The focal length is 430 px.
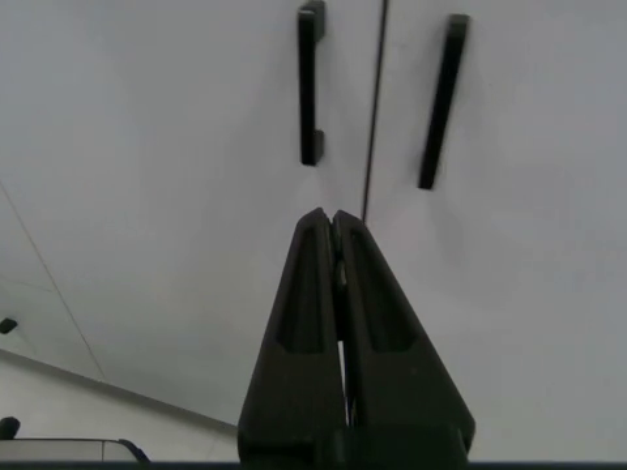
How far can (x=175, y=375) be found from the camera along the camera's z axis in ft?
1.910

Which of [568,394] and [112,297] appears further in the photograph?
[112,297]

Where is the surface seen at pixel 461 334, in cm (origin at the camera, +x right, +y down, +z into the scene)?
(12.6, 8.6, 36.5)

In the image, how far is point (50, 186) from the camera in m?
0.418

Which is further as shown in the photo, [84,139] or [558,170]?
[84,139]

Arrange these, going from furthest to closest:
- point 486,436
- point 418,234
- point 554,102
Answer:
point 486,436 → point 418,234 → point 554,102

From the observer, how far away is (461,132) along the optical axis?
261mm

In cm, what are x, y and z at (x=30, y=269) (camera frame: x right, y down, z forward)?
(-35.8, 4.4, 53.5)

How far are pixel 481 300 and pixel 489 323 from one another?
0.026m

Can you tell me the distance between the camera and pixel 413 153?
0.277m

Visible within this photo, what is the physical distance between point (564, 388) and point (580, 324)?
79mm

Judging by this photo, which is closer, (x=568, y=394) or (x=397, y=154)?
(x=397, y=154)

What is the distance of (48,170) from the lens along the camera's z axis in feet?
1.324

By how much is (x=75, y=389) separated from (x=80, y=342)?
0.219 m

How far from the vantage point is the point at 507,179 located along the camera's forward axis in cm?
27.0

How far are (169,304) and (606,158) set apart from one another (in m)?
0.422

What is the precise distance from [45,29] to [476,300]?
15.01 inches

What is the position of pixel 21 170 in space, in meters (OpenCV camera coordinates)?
(-0.289, -0.064, 0.418)

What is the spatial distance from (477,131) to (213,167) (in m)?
0.193

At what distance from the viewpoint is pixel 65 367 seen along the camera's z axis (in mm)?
696

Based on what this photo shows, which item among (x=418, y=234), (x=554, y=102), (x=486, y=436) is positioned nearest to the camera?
(x=554, y=102)

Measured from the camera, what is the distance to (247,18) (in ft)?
0.844

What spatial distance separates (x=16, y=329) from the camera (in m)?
0.668
